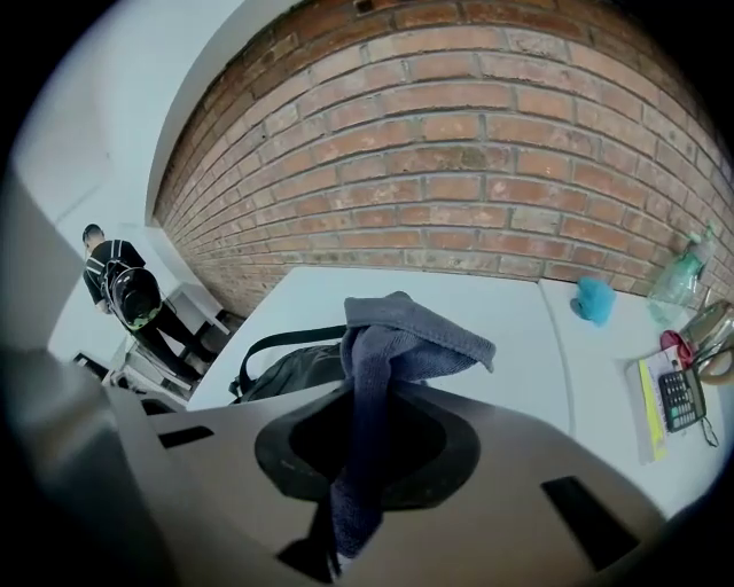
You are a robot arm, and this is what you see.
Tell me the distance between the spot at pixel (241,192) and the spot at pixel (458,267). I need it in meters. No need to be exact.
0.75 m.

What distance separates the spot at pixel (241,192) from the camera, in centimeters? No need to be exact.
48 cm.

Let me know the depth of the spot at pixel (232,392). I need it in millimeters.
283 mm.

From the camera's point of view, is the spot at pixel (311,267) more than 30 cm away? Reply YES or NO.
YES.

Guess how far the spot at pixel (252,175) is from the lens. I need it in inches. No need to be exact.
17 in.

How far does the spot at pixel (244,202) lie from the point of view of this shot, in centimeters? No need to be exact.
51 cm.

